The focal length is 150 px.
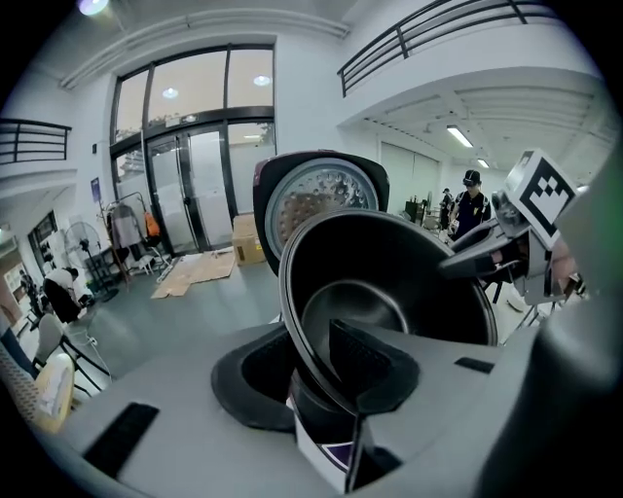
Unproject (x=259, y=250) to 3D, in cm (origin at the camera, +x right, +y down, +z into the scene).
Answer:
(-83.8, 3.0, 224.3)

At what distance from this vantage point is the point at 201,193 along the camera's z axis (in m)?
2.252

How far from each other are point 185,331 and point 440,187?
780.6 centimetres

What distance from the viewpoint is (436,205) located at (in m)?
4.545

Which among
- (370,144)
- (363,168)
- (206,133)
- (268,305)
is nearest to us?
(363,168)

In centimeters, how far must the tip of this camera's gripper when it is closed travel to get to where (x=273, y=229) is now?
17.7

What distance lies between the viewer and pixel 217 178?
227.4cm

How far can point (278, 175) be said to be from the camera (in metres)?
0.200

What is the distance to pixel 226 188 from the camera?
2396 mm

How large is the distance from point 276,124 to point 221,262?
8.658ft

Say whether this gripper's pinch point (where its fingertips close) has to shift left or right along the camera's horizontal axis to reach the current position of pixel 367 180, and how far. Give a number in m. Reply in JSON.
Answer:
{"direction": "right", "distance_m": 0.095}

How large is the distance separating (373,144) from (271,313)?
152.00 inches

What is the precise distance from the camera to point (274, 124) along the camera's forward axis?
7.416 feet

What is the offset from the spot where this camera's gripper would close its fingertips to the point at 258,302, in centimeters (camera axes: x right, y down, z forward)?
(-63.1, 56.5, 147.3)

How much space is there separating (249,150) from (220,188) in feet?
2.940

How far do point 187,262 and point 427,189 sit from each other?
703.8 centimetres

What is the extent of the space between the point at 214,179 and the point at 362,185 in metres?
2.984

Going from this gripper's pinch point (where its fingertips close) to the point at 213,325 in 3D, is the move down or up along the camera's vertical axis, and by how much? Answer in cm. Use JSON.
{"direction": "down", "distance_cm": 73.4}

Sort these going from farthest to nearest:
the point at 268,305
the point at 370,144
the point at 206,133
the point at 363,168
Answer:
the point at 370,144 > the point at 206,133 > the point at 268,305 > the point at 363,168

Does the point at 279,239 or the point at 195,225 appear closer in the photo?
the point at 279,239

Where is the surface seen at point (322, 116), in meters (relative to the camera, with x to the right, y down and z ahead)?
(0.196, -2.548, 2.250)

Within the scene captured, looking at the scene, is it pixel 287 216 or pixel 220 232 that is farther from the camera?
pixel 220 232

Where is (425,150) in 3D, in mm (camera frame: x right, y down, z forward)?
(3590, -3124, 3439)

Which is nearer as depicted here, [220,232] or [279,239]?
[279,239]

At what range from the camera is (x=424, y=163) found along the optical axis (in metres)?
3.727

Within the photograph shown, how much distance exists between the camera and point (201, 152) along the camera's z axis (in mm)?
1976

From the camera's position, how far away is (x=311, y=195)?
24.2 cm
